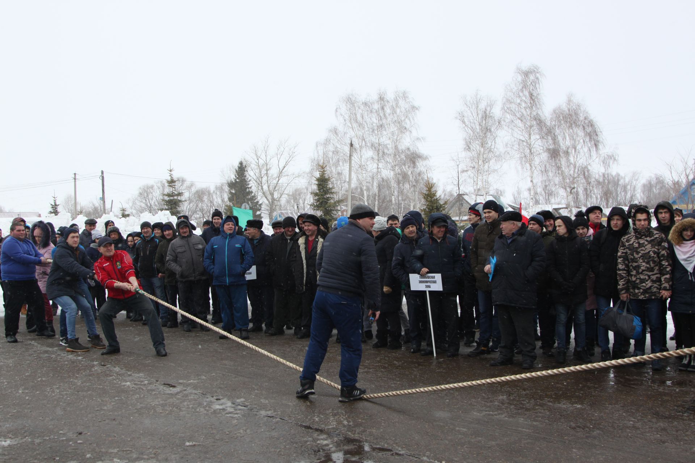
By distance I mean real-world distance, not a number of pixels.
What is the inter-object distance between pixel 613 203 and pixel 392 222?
248 feet

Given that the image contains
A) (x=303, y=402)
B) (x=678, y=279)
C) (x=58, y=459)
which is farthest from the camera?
(x=678, y=279)

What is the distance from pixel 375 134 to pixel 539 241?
37.3 m

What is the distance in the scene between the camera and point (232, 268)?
9.33m

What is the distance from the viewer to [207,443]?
4344 millimetres

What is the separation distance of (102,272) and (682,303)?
25.6 ft

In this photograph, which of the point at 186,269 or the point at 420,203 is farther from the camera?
the point at 420,203

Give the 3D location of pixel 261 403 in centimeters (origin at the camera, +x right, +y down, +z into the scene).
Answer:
(-88, 175, 540)

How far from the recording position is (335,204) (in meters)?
36.0

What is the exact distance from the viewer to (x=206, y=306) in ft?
36.0

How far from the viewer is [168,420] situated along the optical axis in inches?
193

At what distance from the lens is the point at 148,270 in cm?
1111

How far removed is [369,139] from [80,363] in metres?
37.8

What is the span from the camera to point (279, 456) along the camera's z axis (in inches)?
160

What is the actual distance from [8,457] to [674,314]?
7.27 meters

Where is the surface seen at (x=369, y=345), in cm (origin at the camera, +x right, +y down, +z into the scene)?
(36, 184, 859)

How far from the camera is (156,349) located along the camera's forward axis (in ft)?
25.4

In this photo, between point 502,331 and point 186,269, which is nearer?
point 502,331

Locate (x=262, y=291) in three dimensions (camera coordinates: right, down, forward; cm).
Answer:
(-160, 112, 999)

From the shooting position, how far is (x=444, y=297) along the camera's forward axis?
7871 millimetres

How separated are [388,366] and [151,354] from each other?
355 centimetres

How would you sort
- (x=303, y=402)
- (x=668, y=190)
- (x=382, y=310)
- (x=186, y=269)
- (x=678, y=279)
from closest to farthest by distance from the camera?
(x=303, y=402) < (x=678, y=279) < (x=382, y=310) < (x=186, y=269) < (x=668, y=190)
